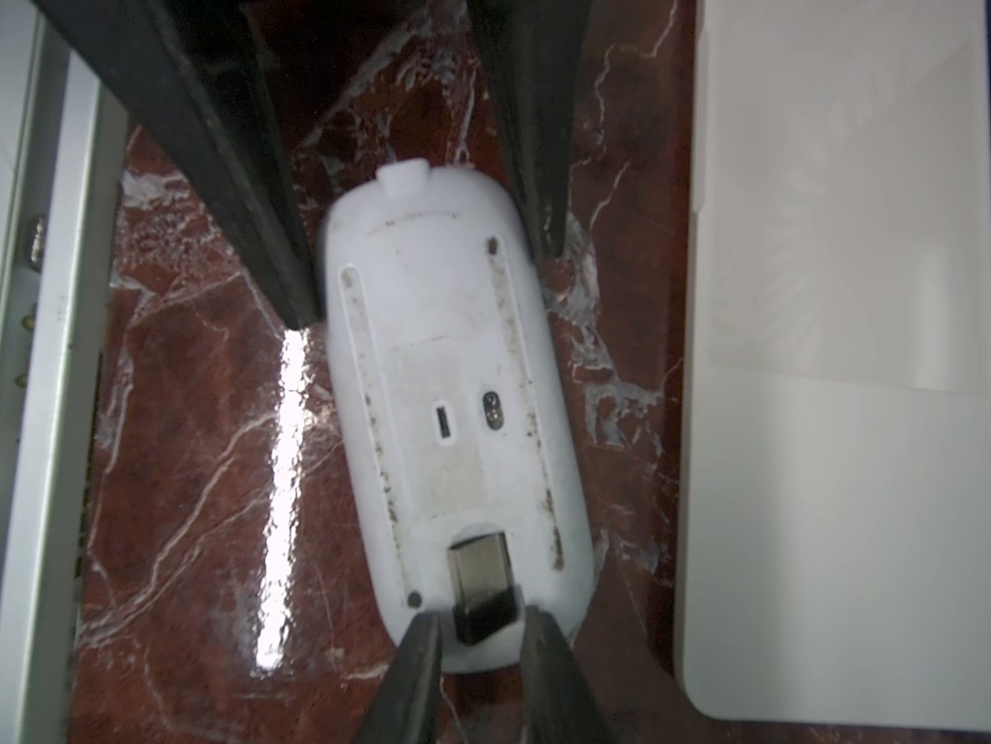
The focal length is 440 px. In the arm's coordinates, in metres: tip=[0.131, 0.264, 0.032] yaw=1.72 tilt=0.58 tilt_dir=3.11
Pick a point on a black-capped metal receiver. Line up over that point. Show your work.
Black-capped metal receiver: at (480, 575)
Going straight down, the gripper lands at: (484, 635)
Error right in the image ≈ -0.001 m
Error up in the image ≈ 0.011 m
Image right, in the arm's axes = (cos(yaw), sin(yaw)) = (cos(1.72), sin(1.72)) = (-0.149, 0.989)
Image up, in the arm's axes = (-sin(yaw), cos(yaw)) = (-0.989, -0.149)
Move = error right × image right + error up × image up = -0.001 × (-0.149, 0.989) + 0.011 × (-0.989, -0.149) = (-0.011, -0.003) m
Target = tip + move = (0.131, 0.264) + (-0.011, -0.003) = (0.120, 0.261) m
Distance to move = √((-0.011)² + (-0.003)²) = 0.011 m
Lined up before the move (within 0.02 m)? 0.011 < 0.02, so yes
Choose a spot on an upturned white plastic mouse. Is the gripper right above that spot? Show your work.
Upturned white plastic mouse: at (449, 378)
Going straight down, the gripper lands at: (484, 635)
Error right in the image ≈ -0.008 m
Error up in the image ≈ 0.052 m
Image right, in the arm's axes = (cos(yaw), sin(yaw)) = (cos(1.72), sin(1.72)) = (-0.149, 0.989)
Image up, in the arm's axes = (-sin(yaw), cos(yaw)) = (-0.989, -0.149)
Move = error right × image right + error up × image up = -0.008 × (-0.149, 0.989) + 0.052 × (-0.989, -0.149) = (-0.050, -0.016) m
Target = tip + move = (0.131, 0.264) + (-0.050, -0.016) = (0.081, 0.248) m
Distance to move = √((-0.050)² + (-0.016)²) = 0.052 m
Lined up (within 0.02 m)? 0.052 ≥ 0.02, so no
